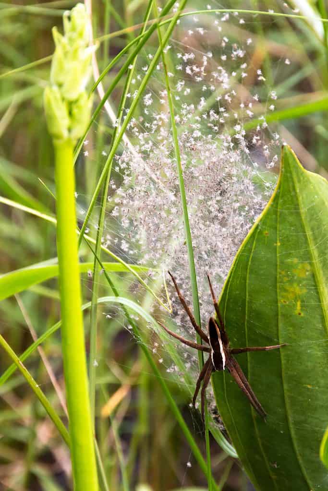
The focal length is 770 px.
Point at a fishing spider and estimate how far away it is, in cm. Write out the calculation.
Position in the image: (217, 353)
Opposite edges: (169, 271), (263, 417)
Size in the image = sqrt((263 - 169)^2 + (417 - 271)^2) = 174 px
Physical size ≈ 6.3 cm
Distance = focal length * physical size / size in the image = 770 * 6.3 / 174 = 27.9 cm
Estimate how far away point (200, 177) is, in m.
0.32
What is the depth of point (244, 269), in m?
0.27
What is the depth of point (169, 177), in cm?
32.0
